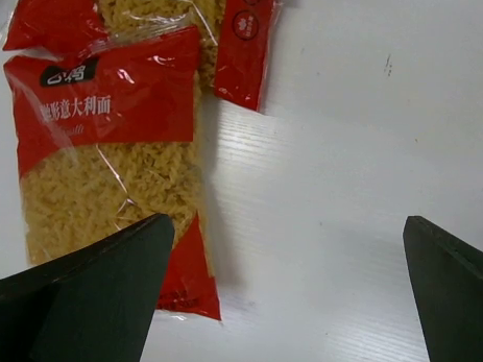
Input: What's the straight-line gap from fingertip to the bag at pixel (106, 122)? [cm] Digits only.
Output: 20.7
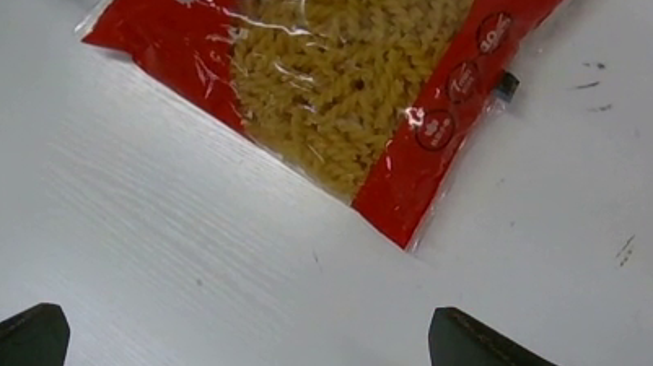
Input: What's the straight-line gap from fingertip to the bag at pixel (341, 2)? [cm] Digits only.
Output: 22.4
